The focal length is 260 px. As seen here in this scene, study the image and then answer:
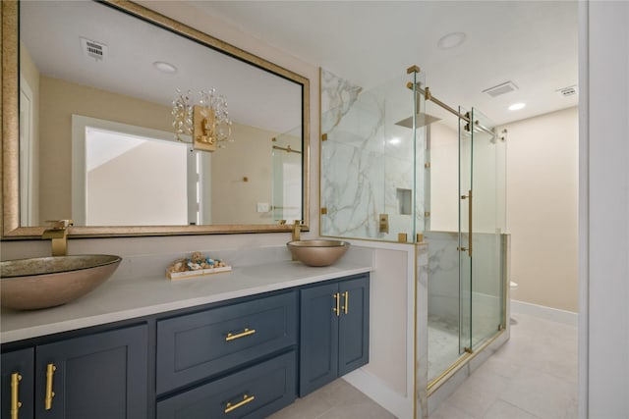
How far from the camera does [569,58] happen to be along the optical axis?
204 cm

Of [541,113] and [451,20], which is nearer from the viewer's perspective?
[451,20]

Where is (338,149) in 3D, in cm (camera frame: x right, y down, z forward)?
(20, -51, 220)

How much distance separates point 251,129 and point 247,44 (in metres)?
0.58

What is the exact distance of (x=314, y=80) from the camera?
7.11 feet

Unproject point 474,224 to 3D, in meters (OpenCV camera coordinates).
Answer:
(1.40, 0.13, 2.28)

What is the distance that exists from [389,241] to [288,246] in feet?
2.16

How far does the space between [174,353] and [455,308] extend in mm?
2419

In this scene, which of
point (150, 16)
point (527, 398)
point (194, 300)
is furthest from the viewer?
point (527, 398)

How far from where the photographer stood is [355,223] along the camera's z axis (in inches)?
80.5

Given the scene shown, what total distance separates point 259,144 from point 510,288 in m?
3.07

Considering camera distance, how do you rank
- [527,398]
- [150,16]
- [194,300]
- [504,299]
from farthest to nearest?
[504,299], [527,398], [150,16], [194,300]

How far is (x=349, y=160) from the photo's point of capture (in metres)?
2.19

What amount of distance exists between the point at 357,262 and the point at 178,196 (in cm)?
122

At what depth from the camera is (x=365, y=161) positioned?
2139 mm

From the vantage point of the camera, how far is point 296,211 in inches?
80.5

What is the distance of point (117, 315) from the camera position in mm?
888

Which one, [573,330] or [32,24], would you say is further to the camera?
[573,330]

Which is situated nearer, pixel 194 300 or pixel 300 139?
pixel 194 300

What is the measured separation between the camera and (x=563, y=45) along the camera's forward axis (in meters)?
1.89

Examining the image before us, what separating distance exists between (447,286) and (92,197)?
287 centimetres

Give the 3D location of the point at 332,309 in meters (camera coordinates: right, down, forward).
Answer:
(0.11, 0.58, 1.51)

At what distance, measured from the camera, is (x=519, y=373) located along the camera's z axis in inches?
77.8
